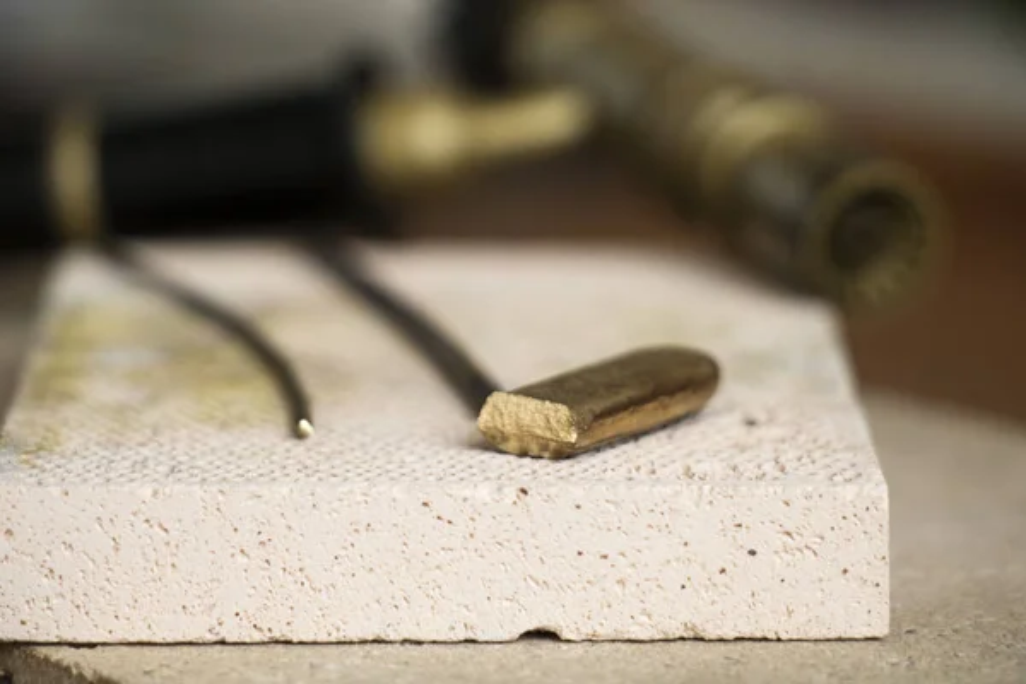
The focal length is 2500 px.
Hey, how wide's the brass torch nozzle near (462, 134) (mm)?
Answer: 14 millimetres
Measure longest side of the brass torch nozzle near (462, 134).
[a] 25 millimetres
[b] 71 millimetres
[c] 42 millimetres
Answer: c
How far is the brass torch nozzle near (462, 134) from the gold colored metal band near (74, 175)?
[a] 153 millimetres
[b] 70 millimetres
[c] 104 millimetres
[d] 226 millimetres
Answer: b
From end to end, how long is the gold colored metal band?
[a] 24 millimetres
[b] 44 millimetres
Answer: a
If I'm looking through this camera, how far away is the brass torch nozzle near (462, 134)?
[a] 141 millimetres
[b] 254 millimetres
[c] 455 millimetres
Answer: c
